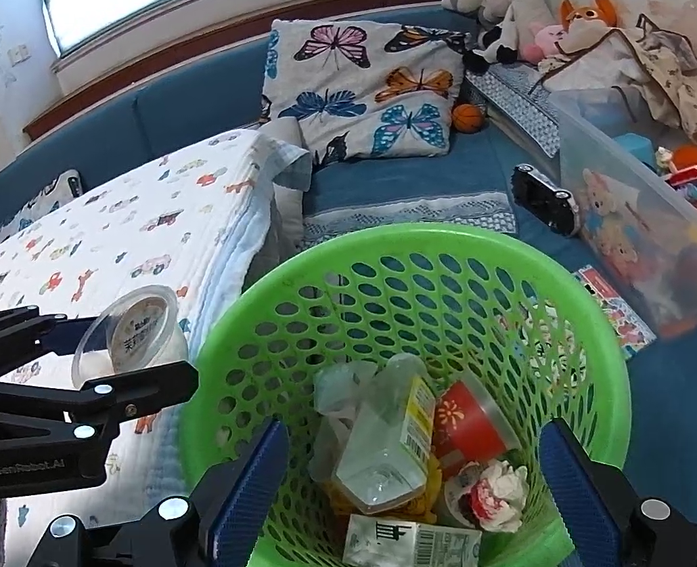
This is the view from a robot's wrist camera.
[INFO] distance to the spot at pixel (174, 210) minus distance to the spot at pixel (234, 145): -9.5 centimetres
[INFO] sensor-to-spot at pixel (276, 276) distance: 31.5 centimetres
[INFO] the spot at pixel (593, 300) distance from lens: 22.5 centimetres
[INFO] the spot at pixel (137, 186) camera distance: 56.1 centimetres
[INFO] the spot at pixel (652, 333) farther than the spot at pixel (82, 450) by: 40.1 centimetres
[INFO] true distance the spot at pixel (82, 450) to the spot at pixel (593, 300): 26.6 centimetres
